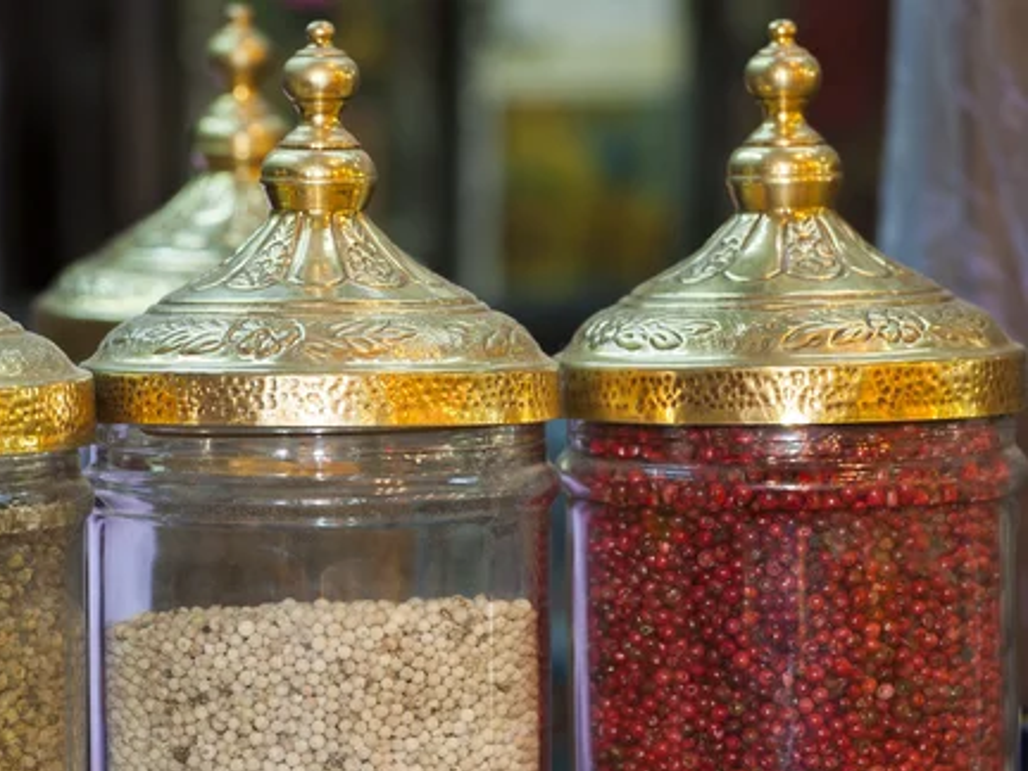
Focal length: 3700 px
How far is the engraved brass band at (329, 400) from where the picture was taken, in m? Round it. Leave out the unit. 1.00
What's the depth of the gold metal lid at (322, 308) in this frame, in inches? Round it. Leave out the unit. 41
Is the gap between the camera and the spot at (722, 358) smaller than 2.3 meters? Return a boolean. true
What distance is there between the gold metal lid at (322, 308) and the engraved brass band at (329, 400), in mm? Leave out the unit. 36
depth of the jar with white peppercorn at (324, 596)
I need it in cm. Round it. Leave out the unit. 103
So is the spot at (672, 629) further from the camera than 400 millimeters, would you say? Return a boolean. true
